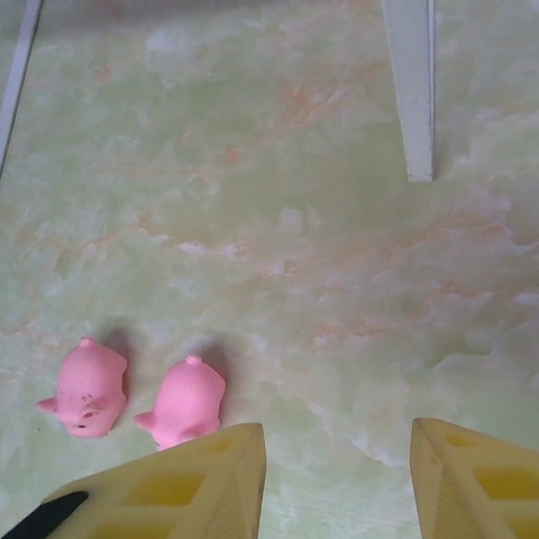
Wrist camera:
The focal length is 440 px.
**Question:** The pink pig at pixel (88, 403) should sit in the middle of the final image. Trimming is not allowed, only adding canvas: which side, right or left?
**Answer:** left

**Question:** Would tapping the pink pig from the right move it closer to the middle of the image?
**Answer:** no

